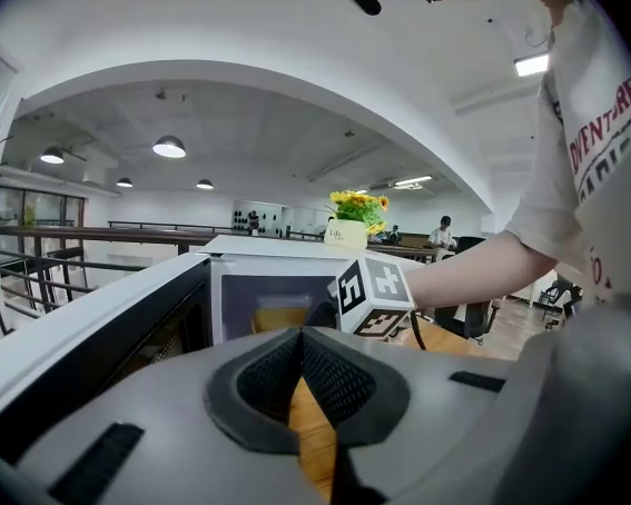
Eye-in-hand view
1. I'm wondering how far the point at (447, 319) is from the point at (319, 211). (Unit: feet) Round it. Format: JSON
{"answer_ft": 15}
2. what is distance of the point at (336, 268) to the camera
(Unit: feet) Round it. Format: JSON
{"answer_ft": 1}
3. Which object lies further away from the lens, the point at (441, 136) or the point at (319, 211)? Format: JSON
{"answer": "point at (319, 211)"}
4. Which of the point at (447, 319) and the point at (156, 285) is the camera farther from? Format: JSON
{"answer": "point at (447, 319)"}
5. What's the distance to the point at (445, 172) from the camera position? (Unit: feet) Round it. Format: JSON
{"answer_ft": 7}
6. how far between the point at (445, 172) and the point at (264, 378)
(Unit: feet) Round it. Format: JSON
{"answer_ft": 10}
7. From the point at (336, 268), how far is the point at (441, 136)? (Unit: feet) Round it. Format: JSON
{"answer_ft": 9}
